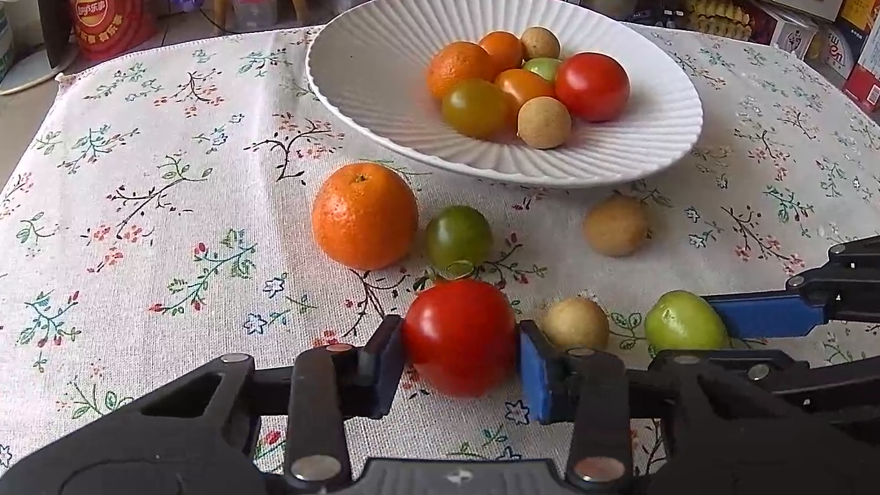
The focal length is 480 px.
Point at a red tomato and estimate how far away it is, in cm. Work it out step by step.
Position in the image: (459, 336)
Edge pixels: (459, 277), (459, 397)
Size in pixels = 397 - 277 = 120 px
Actual size ≈ 3.8 cm
Distance = focal length × actual size / size in pixels = 480 × 3.8 / 120 = 15.2 cm
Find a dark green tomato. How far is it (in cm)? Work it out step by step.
Position in the image: (458, 236)
Edge pixels: (428, 261), (486, 218)
Size in pixels = √((486 - 428)² + (261 - 218)²) = 72 px
Actual size ≈ 2.7 cm
Distance = focal length × actual size / size in pixels = 480 × 2.7 / 72 = 18.0 cm
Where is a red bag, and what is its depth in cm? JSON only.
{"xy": [103, 2], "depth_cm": 83.6}
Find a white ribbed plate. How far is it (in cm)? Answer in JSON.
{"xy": [358, 80], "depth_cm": 23.0}
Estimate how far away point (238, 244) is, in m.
0.187
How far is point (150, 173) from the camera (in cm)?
21.2
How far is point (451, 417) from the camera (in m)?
0.147
